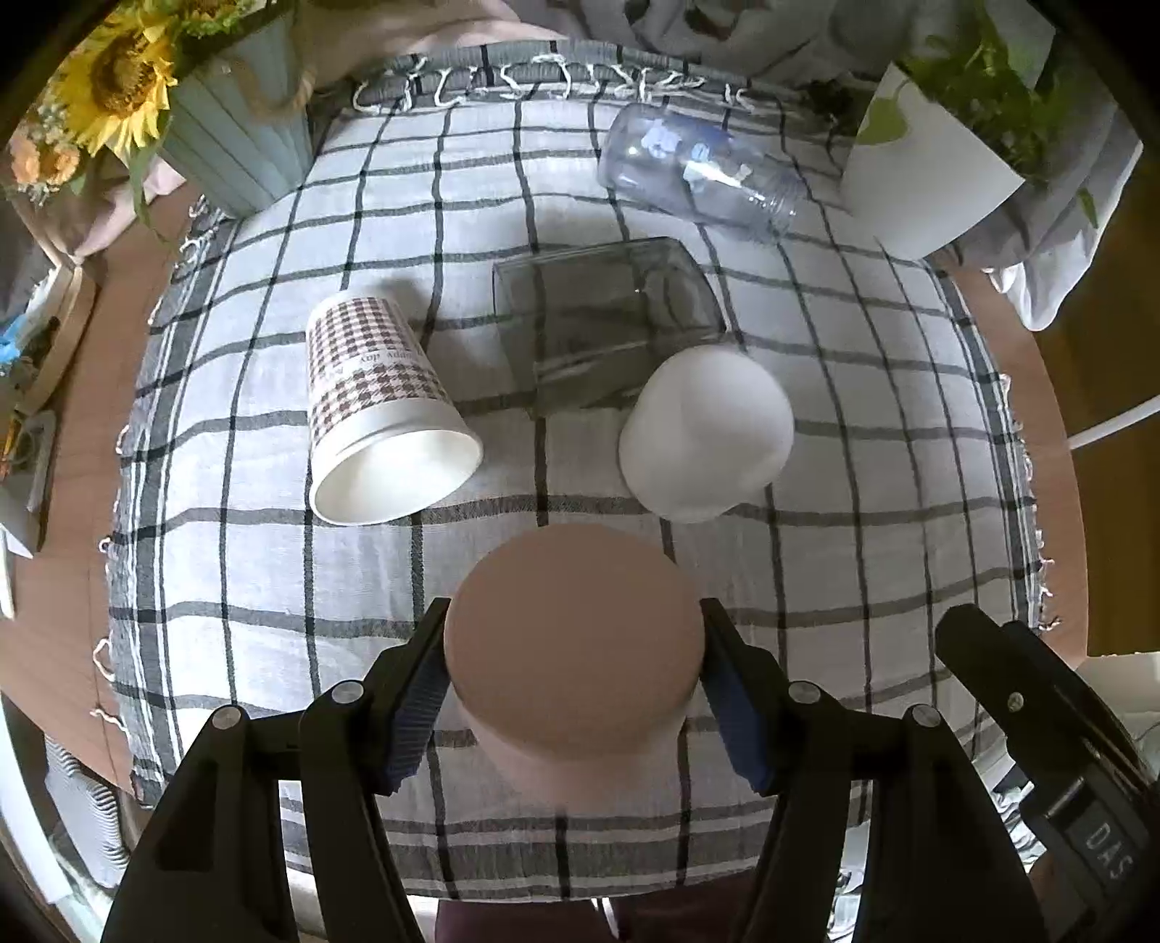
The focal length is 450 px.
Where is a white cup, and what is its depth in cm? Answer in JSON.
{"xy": [707, 437], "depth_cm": 15.3}
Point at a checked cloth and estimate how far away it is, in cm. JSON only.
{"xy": [900, 508], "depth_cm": 22.1}
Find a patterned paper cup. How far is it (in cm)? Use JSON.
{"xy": [417, 450], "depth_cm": 18.9}
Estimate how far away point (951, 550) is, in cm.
21.8
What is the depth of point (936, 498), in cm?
22.5
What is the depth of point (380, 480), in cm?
18.7
